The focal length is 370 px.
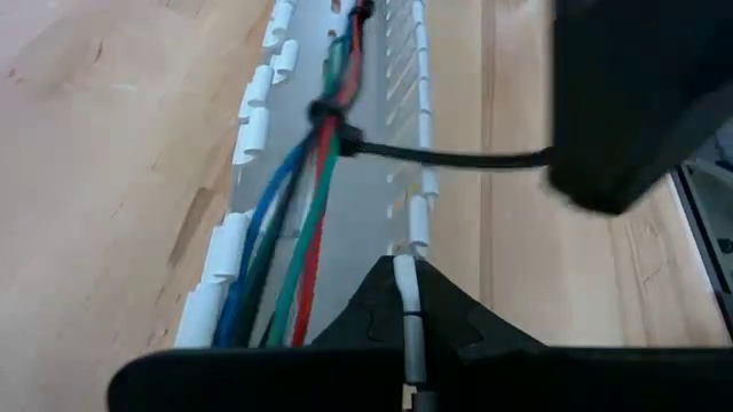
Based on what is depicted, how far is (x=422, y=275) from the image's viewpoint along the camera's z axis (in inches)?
3.54

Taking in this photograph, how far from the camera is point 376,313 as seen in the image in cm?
7.0

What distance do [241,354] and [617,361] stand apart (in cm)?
3.6

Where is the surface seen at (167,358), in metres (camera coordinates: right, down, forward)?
(-0.019, 0.014, 0.035)

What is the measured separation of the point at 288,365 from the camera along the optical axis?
35 millimetres

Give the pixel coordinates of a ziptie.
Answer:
(452, 157)

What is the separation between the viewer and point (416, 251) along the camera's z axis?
103mm

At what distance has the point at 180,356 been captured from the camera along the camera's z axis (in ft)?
0.11

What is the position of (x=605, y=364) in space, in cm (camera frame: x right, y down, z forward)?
(2.3, 1.5, 3.5)

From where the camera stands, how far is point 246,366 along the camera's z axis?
35 mm

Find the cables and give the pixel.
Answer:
(309, 243)

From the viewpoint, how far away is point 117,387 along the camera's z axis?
1.40 inches

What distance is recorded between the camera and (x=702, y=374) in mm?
36
